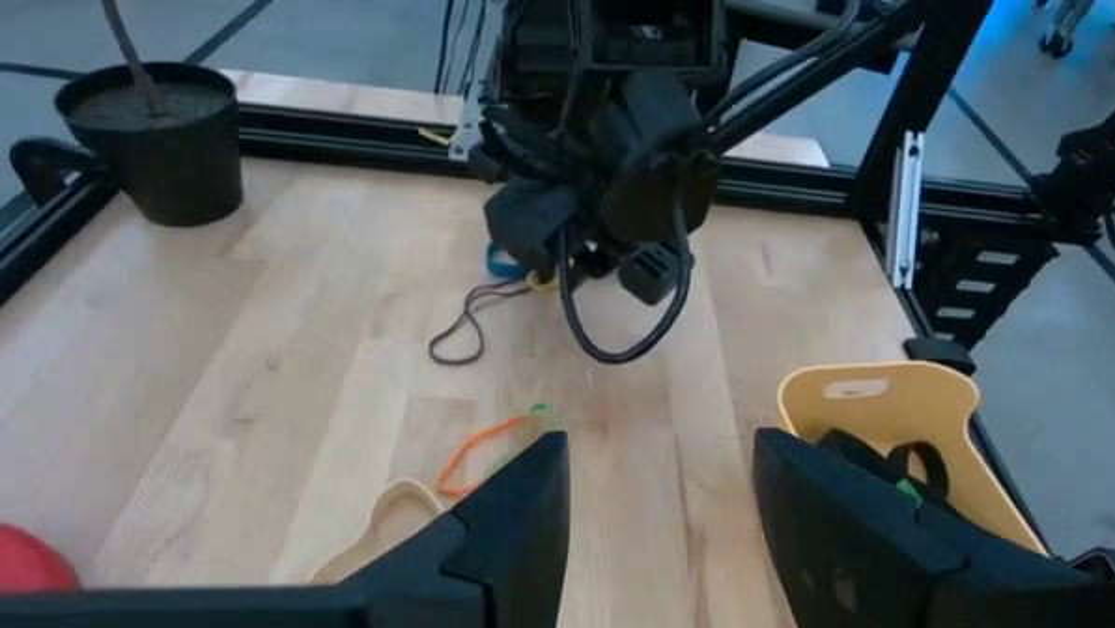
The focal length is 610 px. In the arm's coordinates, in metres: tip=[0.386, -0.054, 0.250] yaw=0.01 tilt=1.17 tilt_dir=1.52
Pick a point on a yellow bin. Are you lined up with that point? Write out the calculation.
Yellow bin: pixel (899, 402)
Going straight down, the gripper lands: below the image
Error right in the image ≈ 0.219 m
Error up in the image ≈ 0.201 m
Image right, in the arm's axes = (cos(yaw), sin(yaw)) = (cos(0.01), sin(0.01)) = (1.000, 0.010)
Image up, in the arm's axes = (-sin(yaw), cos(yaw)) = (-0.010, 1.000)
Move = error right · image right + error up · image up = 0.219 · (1.000, 0.010) + 0.201 · (-0.010, 1.000) = (0.217, 0.203) m
Target = tip + move = (0.386, -0.054) + (0.217, 0.203) = (0.603, 0.149) m
Distance to move = √(0.217² + 0.203²) = 0.297 m
Lined up (within 0.02 m)? 0.297 ≥ 0.02, so no
